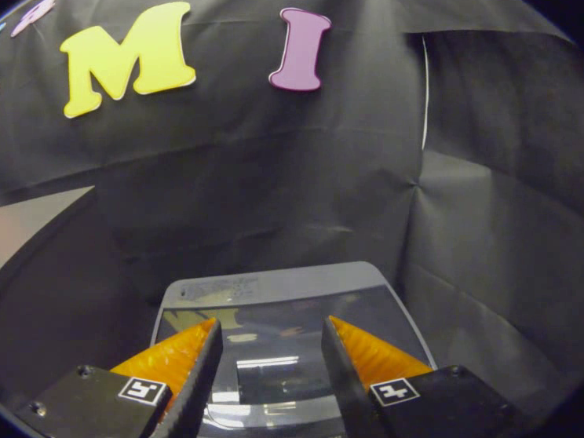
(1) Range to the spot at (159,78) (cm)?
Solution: 43.8
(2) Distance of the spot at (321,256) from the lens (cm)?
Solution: 77.8
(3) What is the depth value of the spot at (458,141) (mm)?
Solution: 489
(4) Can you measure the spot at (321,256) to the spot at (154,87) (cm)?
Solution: 71.9
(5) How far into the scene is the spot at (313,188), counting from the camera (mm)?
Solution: 683
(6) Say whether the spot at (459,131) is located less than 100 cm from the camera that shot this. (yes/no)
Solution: Yes
